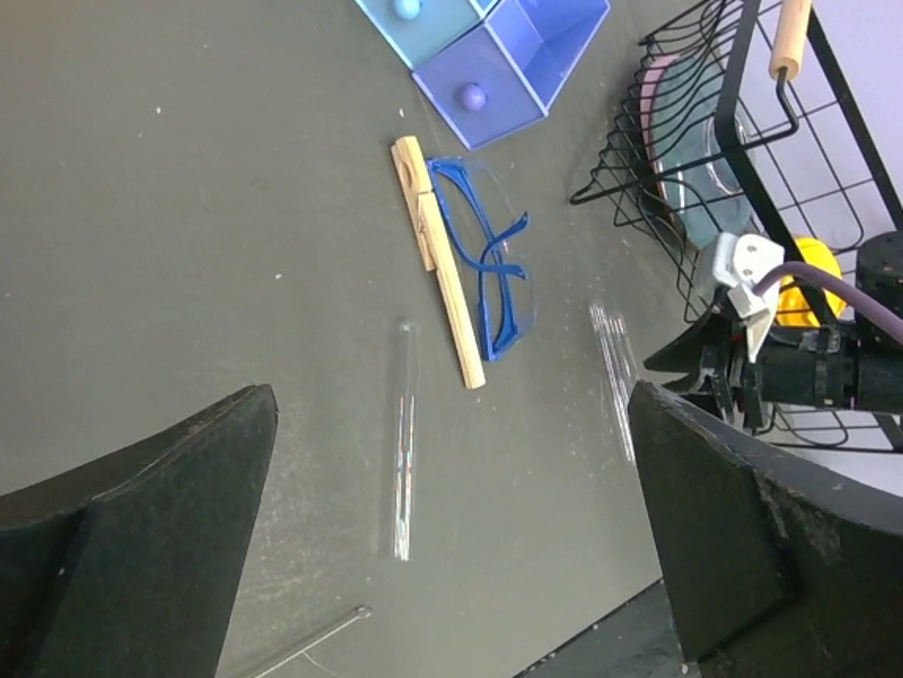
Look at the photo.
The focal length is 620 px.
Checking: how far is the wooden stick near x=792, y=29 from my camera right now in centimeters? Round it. 41 cm
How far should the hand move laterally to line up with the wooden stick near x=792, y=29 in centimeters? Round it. right: 23 cm
